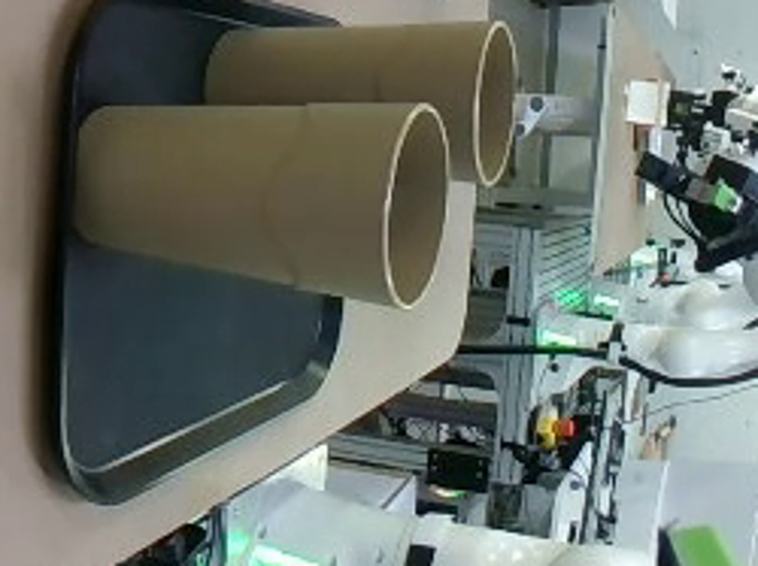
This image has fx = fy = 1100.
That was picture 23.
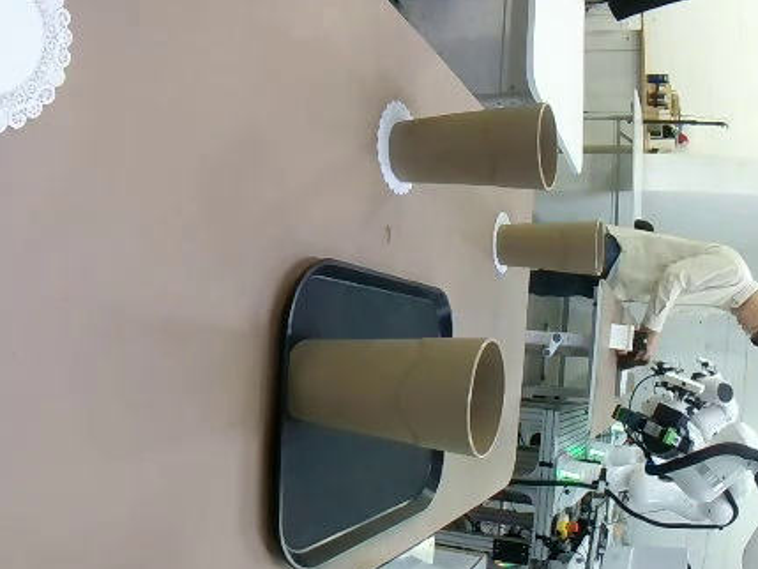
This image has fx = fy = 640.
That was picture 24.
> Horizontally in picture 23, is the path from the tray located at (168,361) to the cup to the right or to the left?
Right.
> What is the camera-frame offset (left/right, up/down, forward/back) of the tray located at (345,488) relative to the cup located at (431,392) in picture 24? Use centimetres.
Left by 9.1 cm, then down by 9.4 cm, then forward by 16.3 cm.
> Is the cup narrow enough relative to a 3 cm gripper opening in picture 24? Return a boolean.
False
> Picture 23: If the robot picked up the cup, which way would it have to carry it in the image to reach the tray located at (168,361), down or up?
Down.
